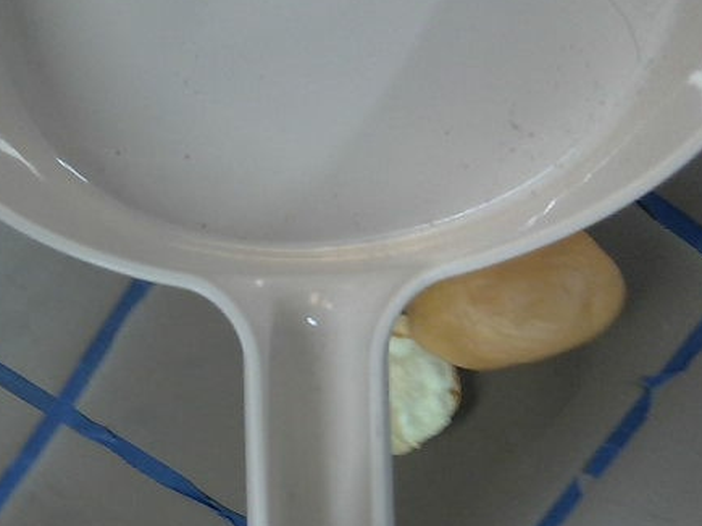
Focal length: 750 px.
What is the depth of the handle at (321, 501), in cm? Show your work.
Actual span ≈ 3.0 cm
Edge pixels: (249, 502), (391, 501)
Span in pixels = √((391 - 249)² + (502 - 501)²) = 142 px
Depth = focal length · actual span / span in pixels = 750 · 3.0 / 142 = 15.8 cm
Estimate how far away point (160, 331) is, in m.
0.364
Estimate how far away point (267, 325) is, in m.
0.169
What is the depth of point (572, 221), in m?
0.165
